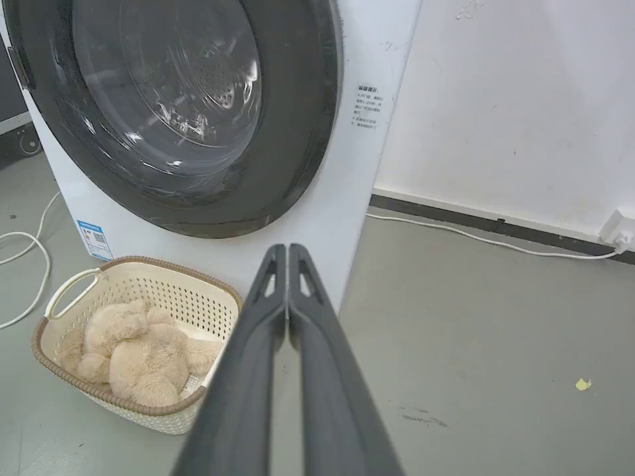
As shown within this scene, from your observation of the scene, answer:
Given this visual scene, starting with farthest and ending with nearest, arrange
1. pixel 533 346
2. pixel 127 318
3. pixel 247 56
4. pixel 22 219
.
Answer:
1. pixel 22 219
2. pixel 533 346
3. pixel 127 318
4. pixel 247 56

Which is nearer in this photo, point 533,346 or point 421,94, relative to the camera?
point 533,346

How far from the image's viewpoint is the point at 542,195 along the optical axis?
0.942 metres

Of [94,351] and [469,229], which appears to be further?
[469,229]

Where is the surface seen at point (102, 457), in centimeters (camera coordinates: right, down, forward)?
(-33.3, 34.3, 46.0)

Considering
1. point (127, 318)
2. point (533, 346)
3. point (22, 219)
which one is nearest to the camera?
point (127, 318)

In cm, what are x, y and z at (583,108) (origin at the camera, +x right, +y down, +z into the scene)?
(61.6, -30.3, 79.7)

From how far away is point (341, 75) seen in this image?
0.346 m

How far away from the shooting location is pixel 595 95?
30.60 inches

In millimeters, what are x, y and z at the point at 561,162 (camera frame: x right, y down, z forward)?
(621, -192, 880)

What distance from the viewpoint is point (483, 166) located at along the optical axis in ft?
3.048

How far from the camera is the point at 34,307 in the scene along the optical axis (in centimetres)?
63.3

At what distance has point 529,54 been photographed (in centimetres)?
75.7

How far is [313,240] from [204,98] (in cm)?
27.4

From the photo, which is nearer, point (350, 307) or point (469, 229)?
point (350, 307)

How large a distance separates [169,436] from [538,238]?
106.9cm

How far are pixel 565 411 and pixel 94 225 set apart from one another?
3.288 ft

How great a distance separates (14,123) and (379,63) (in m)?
1.315

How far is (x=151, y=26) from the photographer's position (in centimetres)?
42.3

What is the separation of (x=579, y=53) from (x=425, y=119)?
333 millimetres

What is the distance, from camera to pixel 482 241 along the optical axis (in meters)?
1.007

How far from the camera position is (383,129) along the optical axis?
392 mm

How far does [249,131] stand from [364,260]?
525 millimetres
